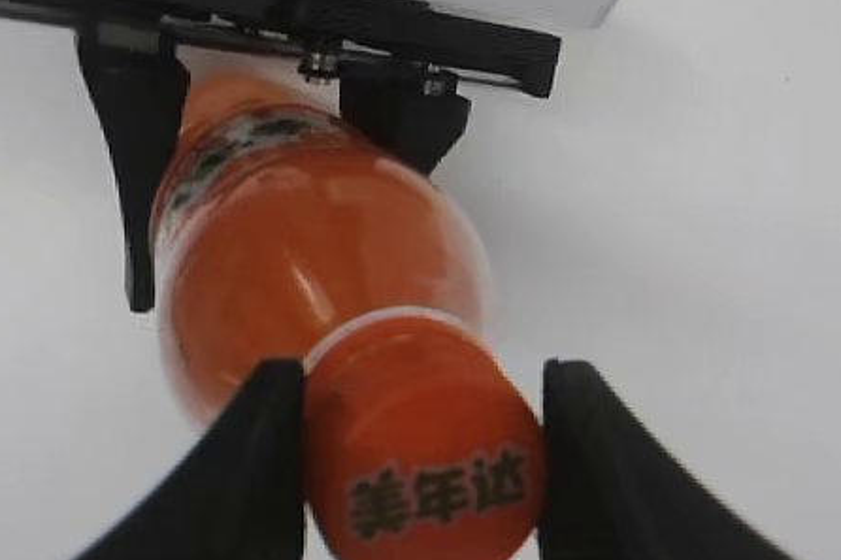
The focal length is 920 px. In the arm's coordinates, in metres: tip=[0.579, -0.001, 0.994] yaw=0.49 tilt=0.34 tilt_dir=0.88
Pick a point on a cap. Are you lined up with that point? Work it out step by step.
Cap: pixel (423, 476)
Spot straight below the gripper: (427, 435)
Offset right in the picture ≈ -0.005 m
Offset up in the picture ≈ 0.003 m
Picture right, in the arm's axes = (cos(yaw), sin(yaw)) = (cos(0.49), sin(0.49)) = (0.882, 0.471)
Picture up, in the arm's axes = (-sin(yaw), cos(yaw)) = (-0.471, 0.882)
Move = offset right × picture right + offset up × picture up = -0.005 × (0.882, 0.471) + 0.003 × (-0.471, 0.882) = (-0.006, 0.000) m
New position = tip + move = (0.579, -0.001) + (-0.006, 0.000) = (0.573, -0.001) m
Length of the move = √((-0.006)² + 0.000²) = 0.006 m
Lined up (within 0.02 m)? 0.006 < 0.02, so yes
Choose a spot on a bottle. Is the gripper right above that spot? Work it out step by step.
Bottle: pixel (302, 242)
Spot straight below the gripper: (427, 435)
Offset right in the picture ≈ -0.008 m
Offset up in the picture ≈ 0.017 m
Picture right, in the arm's axes = (cos(yaw), sin(yaw)) = (cos(0.49), sin(0.49)) = (0.882, 0.471)
Picture up, in the arm's axes = (-sin(yaw), cos(yaw)) = (-0.471, 0.882)
Move = offset right × picture right + offset up × picture up = -0.008 × (0.882, 0.471) + 0.017 × (-0.471, 0.882) = (-0.015, 0.011) m
New position = tip + move = (0.579, -0.001) + (-0.015, 0.011) = (0.564, 0.010) m
Length of the move = √((-0.015)² + 0.011²) = 0.019 m
Lined up (within 0.02 m)? 0.019 < 0.02, so yes
